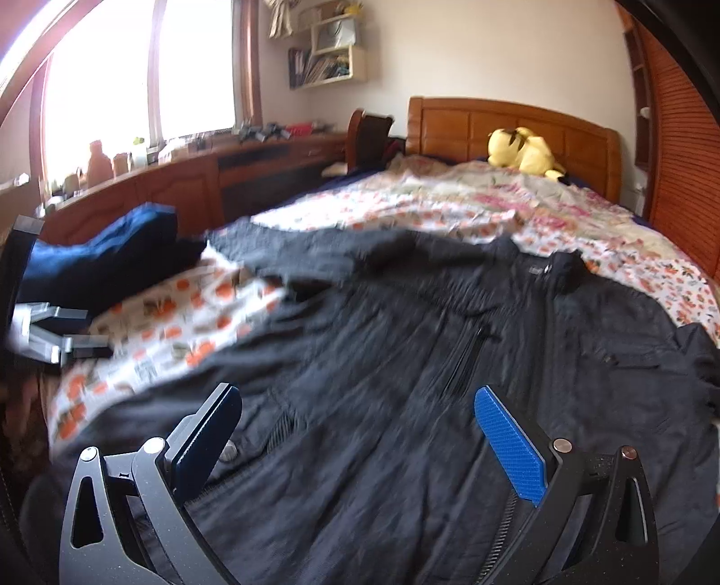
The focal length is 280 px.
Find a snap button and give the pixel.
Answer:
[230,450]

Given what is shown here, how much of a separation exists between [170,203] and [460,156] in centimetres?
155.5

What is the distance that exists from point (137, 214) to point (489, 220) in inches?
27.57

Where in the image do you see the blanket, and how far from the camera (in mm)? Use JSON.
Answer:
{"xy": [171, 323], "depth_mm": 283}

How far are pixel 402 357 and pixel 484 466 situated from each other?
4.47 inches

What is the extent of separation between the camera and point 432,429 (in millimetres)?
162

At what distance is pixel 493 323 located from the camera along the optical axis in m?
0.260

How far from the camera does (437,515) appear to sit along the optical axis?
0.352 feet

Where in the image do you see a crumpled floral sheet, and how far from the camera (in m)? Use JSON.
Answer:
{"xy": [473, 202], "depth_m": 0.752}

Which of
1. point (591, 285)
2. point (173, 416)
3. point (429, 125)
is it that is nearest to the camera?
point (173, 416)

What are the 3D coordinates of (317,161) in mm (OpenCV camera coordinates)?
(-251, -894, 1537)

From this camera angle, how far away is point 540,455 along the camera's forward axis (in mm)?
58

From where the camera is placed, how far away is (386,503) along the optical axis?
117mm

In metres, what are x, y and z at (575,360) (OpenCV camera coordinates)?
(0.205, 0.051, 0.200)

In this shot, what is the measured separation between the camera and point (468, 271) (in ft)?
1.124

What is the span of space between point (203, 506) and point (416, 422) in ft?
0.462

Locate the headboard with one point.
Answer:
(509, 125)

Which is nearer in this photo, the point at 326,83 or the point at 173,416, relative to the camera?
the point at 173,416

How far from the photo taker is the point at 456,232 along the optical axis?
0.485 meters

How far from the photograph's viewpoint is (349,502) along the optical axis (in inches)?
4.64

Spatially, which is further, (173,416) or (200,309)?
(200,309)

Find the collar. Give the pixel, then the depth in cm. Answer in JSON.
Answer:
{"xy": [558, 265], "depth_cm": 31.0}

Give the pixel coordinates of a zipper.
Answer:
(500,531)
